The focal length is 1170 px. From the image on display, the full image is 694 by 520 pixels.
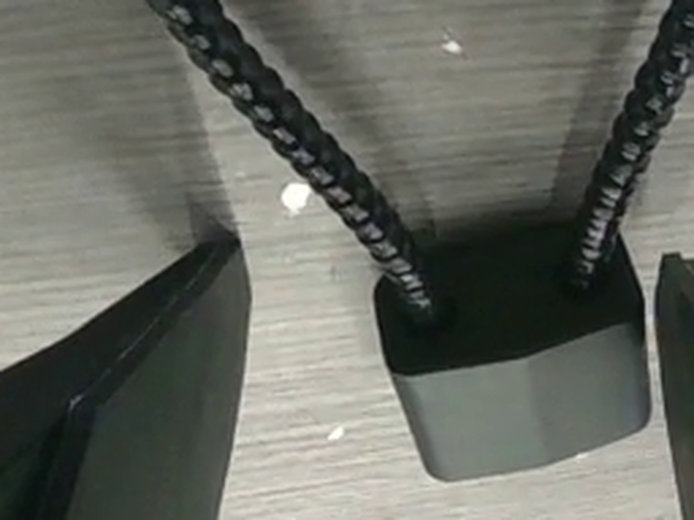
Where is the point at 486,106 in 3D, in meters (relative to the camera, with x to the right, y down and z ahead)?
(0.016, -0.018, 0.134)

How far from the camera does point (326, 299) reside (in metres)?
0.163

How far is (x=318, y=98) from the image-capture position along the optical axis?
13.0 cm

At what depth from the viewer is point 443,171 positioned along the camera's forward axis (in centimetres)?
14.3

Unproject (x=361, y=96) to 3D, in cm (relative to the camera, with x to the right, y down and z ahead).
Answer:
(0.2, -1.8, 13.1)

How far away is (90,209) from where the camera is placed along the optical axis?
0.141 metres

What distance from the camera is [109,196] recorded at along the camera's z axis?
0.139m

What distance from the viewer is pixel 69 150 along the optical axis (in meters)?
0.132

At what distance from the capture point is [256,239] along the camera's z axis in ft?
0.491

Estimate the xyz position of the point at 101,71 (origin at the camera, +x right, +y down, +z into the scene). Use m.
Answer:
(-0.025, -0.020, 0.123)

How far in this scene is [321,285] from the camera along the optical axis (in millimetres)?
160

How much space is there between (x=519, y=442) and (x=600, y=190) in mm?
41

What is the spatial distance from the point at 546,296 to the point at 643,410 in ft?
0.088

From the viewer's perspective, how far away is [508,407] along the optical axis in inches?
6.04
